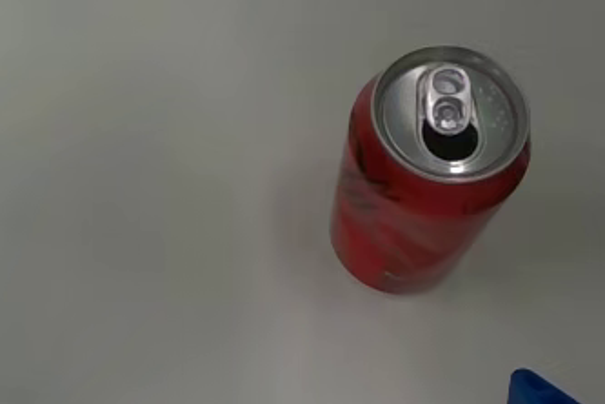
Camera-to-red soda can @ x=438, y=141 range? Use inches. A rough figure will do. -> ~10 in
